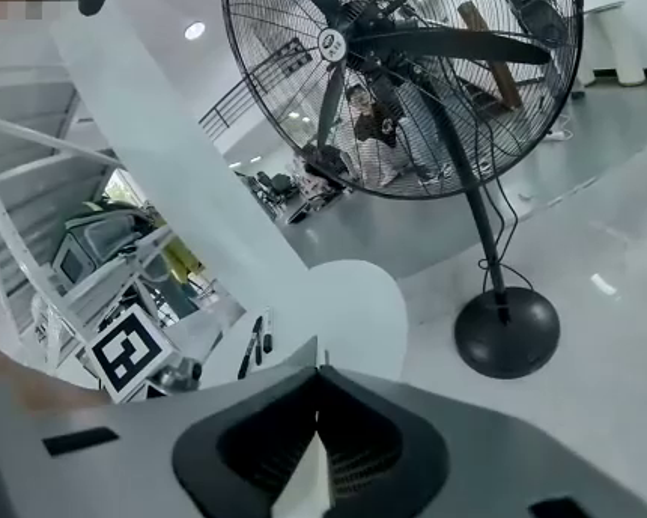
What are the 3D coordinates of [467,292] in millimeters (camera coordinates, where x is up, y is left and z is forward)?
(-151, -634, 900)

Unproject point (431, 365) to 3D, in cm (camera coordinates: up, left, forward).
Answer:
(-44.5, -44.9, 84.9)

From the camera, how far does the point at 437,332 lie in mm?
931

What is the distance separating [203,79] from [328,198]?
3.979m

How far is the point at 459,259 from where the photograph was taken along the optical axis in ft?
2.776

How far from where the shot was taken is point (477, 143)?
1.233 feet

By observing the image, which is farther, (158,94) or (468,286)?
(468,286)

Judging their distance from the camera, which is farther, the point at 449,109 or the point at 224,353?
the point at 224,353

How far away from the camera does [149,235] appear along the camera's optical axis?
697 mm

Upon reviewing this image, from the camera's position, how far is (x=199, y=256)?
75.9 centimetres

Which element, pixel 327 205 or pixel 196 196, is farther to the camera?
pixel 327 205

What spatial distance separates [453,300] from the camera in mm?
921

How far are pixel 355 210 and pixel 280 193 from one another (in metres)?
2.573

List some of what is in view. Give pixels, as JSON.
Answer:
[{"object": "large pedestal fan", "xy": [399, 26]}]

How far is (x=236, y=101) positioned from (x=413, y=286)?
5.630m

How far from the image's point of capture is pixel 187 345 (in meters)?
0.830

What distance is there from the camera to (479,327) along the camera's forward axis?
0.781 metres

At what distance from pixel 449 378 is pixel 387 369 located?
75.4 cm
